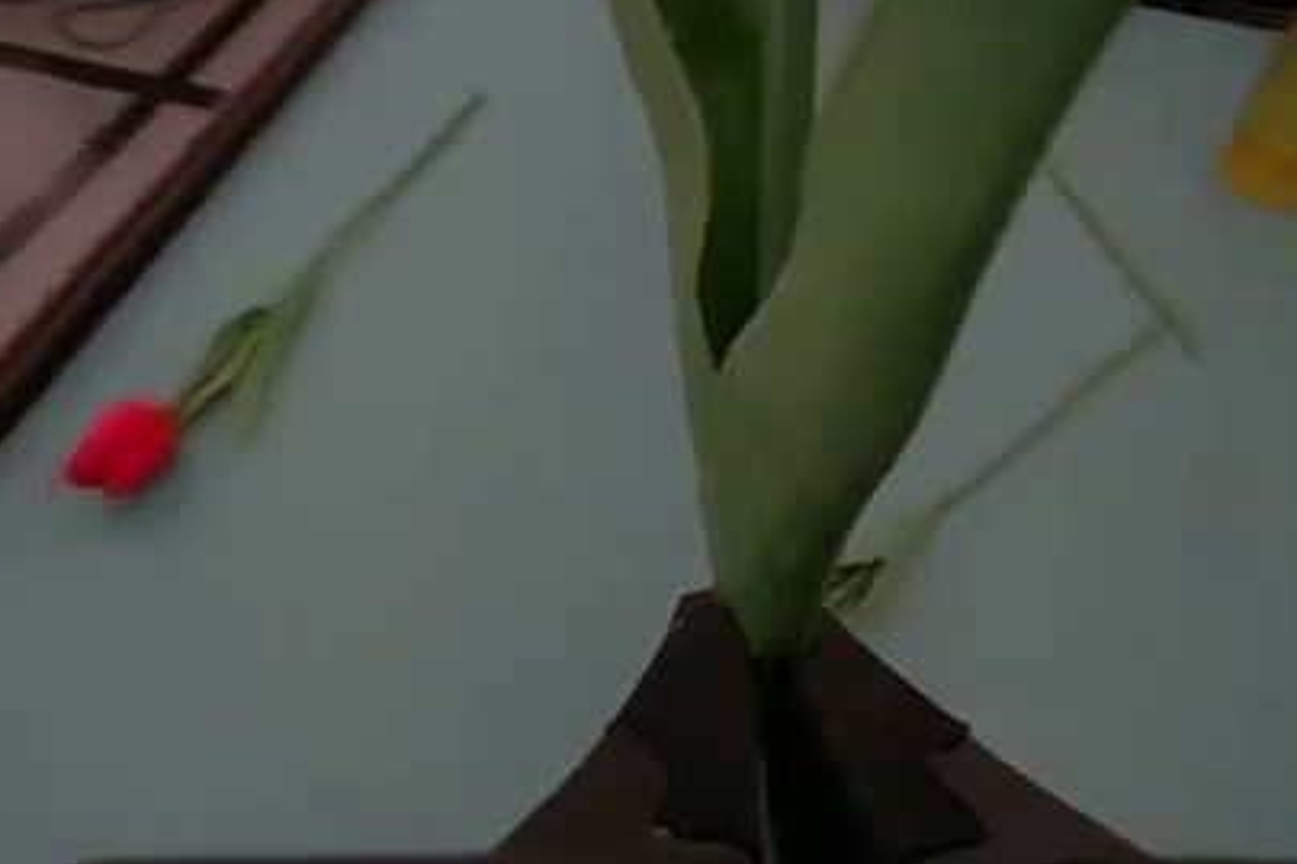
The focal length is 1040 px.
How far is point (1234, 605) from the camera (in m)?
0.429
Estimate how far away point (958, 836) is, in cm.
6.0
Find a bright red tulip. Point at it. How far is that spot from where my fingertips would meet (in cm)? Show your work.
Where the fingertips would meet: at (771, 657), depth ≈ 11.0 cm
Bright red tulip: at (130, 448), depth ≈ 42.9 cm
Ahead = object depth − fingertip depth = 42.9 − 11.0 = 31.9 cm
Right of the fingertips ≈ -23.6 cm
Down from the fingertips ≈ -3.1 cm
Distance = √(ahead² + right² + down²) = √(31.9² + (-23.6)² + (-3.1)²) = 39.8 cm
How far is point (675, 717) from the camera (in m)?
0.077
